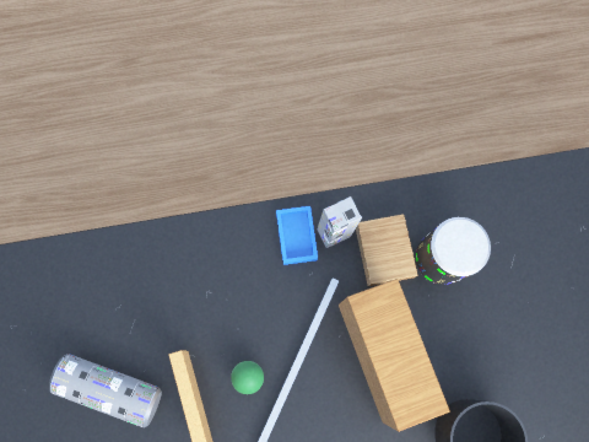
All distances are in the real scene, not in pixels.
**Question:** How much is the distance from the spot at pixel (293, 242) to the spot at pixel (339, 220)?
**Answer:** 14.1 cm.

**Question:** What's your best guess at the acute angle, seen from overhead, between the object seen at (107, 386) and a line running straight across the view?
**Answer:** 20 degrees.

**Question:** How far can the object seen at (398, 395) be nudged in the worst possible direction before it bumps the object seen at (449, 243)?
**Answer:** 5.7 cm.

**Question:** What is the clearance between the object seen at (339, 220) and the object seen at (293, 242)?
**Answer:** 0.6 cm.

